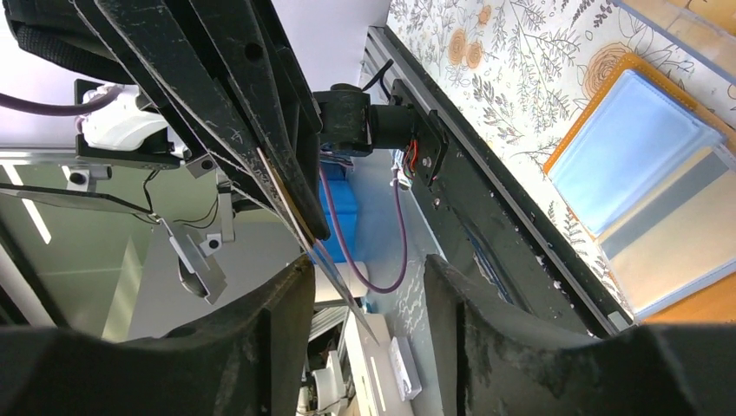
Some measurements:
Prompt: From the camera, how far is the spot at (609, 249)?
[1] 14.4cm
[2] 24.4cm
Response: 2

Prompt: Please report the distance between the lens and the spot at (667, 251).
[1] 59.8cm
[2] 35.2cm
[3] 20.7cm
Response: 3

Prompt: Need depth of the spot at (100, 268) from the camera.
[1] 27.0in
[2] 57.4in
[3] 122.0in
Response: 3

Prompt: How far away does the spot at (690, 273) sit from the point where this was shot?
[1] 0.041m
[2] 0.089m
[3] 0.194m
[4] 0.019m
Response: 3

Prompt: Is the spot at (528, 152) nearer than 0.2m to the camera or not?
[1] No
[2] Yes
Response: 1

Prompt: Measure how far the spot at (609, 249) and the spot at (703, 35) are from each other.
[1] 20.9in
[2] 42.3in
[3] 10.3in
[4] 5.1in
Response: 4

